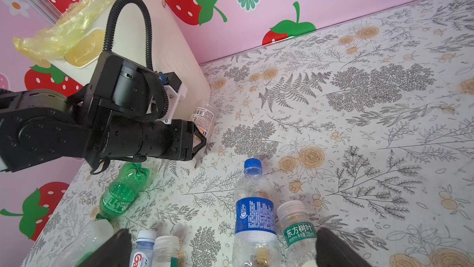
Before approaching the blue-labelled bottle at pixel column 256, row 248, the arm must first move 4.2 cm to the right and 14.1 cm down.
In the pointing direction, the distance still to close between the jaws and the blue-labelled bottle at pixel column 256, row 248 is 8.9 cm.
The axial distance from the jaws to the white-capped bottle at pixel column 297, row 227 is 10.0 cm.
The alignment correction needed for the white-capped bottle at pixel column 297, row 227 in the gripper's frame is 9.5 cm to the right and 12.0 cm down.
